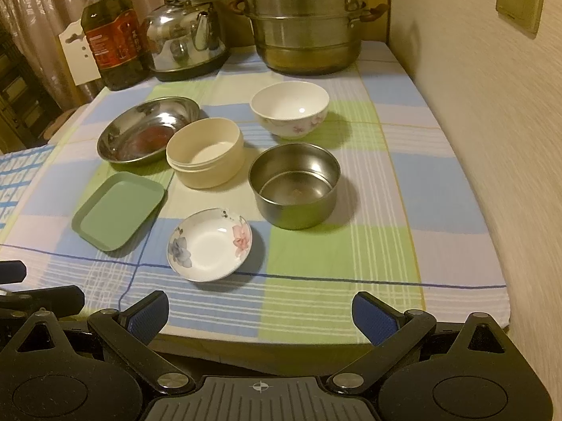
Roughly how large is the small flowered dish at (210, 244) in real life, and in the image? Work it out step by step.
Actual span ≈ 10.1 cm
Edges: (182, 277), (236, 213)
Apparent span = sqrt((236 - 182)^2 + (277 - 213)^2) = 84 px
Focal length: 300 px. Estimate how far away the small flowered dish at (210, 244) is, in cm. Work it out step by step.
Distance from the camera = focal length * actual span / apparent span = 300 * 10.1 / 84 = 36.1 cm
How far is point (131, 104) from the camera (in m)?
0.669
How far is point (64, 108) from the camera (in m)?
2.001
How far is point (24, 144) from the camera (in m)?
1.729
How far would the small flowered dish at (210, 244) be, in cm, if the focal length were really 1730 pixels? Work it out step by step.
Distance from the camera = focal length * actual span / apparent span = 1730 * 10.1 / 84 = 208.0 cm
